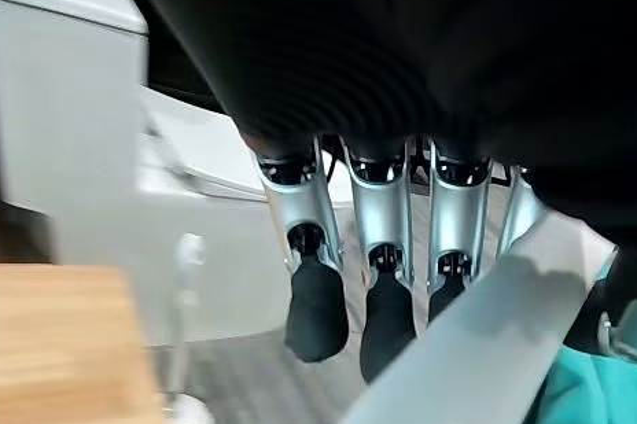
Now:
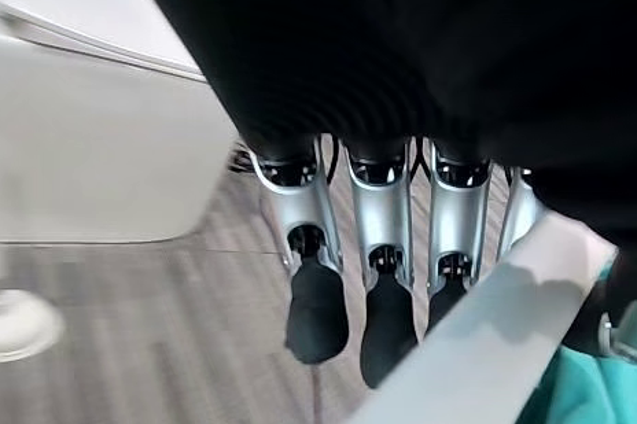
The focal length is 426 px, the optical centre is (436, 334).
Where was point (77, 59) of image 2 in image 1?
[242, 206]
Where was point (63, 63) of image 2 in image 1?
[232, 210]
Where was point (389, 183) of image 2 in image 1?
on the gripper
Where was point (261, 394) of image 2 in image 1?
out of view
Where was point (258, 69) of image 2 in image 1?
on the gripper
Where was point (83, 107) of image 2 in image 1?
[238, 240]
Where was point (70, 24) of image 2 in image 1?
[232, 176]
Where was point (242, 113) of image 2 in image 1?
on the gripper
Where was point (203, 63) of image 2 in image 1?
on the gripper
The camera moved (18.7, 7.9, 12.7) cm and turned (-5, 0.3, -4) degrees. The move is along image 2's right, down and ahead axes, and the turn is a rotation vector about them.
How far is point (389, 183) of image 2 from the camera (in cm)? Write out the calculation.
Match in image 1: it moves with the camera, so can't triangulate
Estimated depth ≈ 12.5 cm
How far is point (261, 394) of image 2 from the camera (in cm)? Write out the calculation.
Match in image 1: out of view, so can't triangulate
Estimated depth ≈ 82.8 cm
